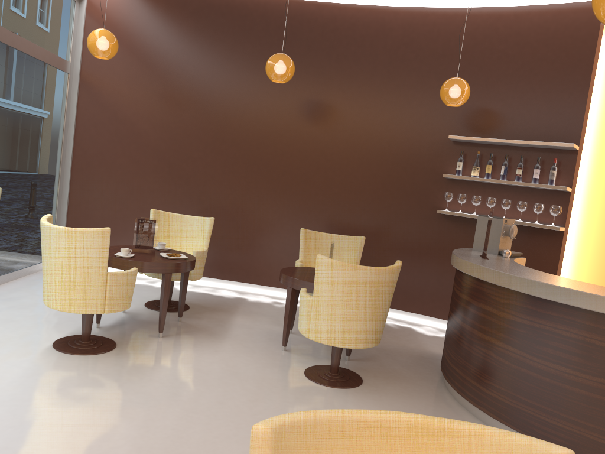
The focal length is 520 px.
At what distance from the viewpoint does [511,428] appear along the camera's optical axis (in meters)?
3.52

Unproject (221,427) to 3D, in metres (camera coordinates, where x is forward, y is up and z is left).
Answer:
(3.16, -1.21, 0.49)

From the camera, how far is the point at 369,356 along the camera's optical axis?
4.88 m

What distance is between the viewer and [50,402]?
3202mm

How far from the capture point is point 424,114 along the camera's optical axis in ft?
20.9

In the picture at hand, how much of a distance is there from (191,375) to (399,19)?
15.9 ft

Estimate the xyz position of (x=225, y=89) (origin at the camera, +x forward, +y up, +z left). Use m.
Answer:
(6.79, 1.78, 1.00)

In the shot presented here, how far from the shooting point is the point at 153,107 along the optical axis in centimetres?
683

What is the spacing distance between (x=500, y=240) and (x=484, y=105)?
205 centimetres

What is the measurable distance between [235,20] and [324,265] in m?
4.23

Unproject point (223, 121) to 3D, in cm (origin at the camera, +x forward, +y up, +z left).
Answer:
(682, 137, 103)

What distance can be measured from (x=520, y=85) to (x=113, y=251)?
15.4 feet

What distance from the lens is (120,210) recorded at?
6950 mm

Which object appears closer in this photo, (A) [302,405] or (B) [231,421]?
(B) [231,421]

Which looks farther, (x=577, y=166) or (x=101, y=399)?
(x=577, y=166)

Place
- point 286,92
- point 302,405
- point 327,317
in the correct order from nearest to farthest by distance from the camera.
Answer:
point 302,405 < point 327,317 < point 286,92

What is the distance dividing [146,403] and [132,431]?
37 cm

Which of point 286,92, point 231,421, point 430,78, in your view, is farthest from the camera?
point 286,92

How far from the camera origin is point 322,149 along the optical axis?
6.71 metres

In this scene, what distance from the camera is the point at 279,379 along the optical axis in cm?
405

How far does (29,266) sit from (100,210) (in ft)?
3.71

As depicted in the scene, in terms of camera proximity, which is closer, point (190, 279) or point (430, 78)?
point (190, 279)

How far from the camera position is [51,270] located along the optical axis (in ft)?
12.7
